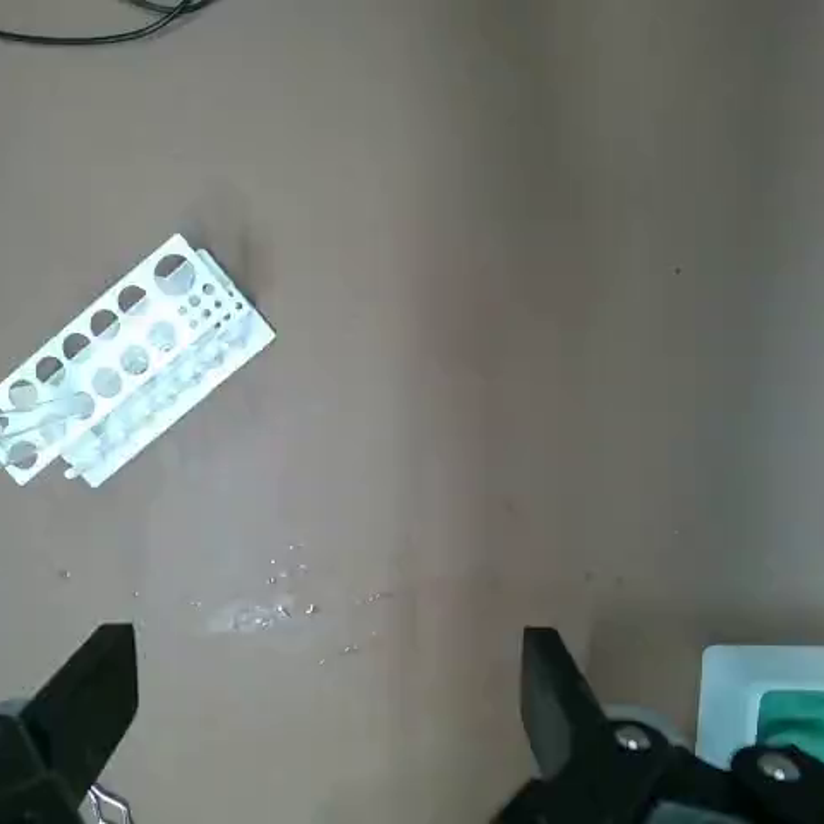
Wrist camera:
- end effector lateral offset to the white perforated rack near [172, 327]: 14.5 cm to the left
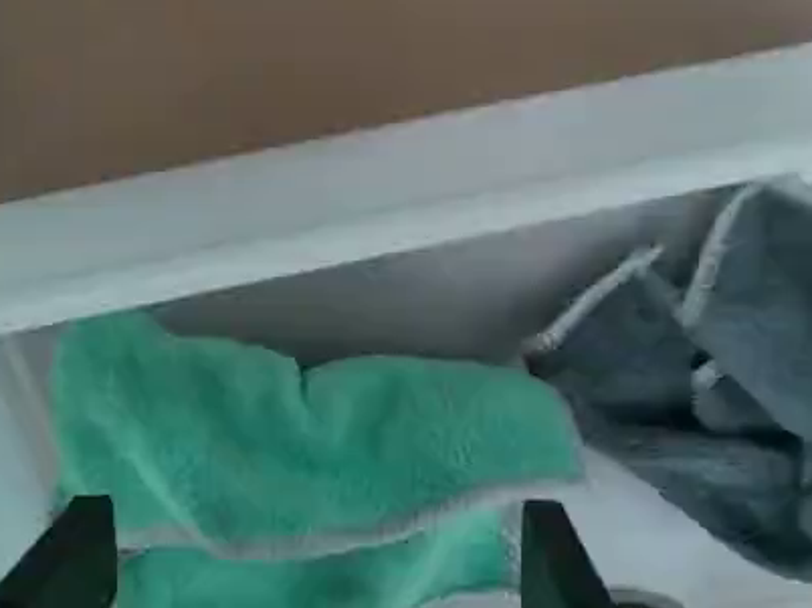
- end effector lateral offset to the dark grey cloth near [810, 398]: 14.2 cm to the right
